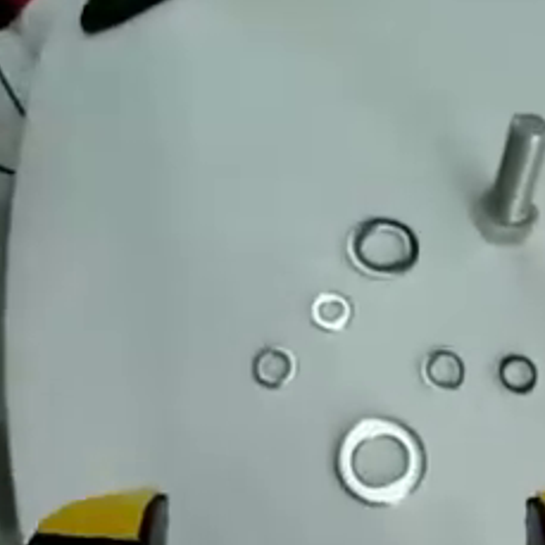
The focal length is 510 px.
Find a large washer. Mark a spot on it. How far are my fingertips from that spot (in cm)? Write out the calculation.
Where the fingertips would meet: at (336, 513), depth ≈ 12.5 cm
Large washer: at (379, 460), depth ≈ 18.8 cm
Forward = object depth - fingertip depth = 18.8 - 12.5 = 6.3 cm
Right of the fingertips ≈ 1.9 cm
Down from the fingertips ≈ 0.7 cm
Straight-line distance = √(forward² + right² + down²) = √(6.3² + 1.9² + 0.7²) = 6.6 cm
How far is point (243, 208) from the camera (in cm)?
26.4
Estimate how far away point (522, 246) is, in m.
0.235
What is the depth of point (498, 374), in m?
0.201
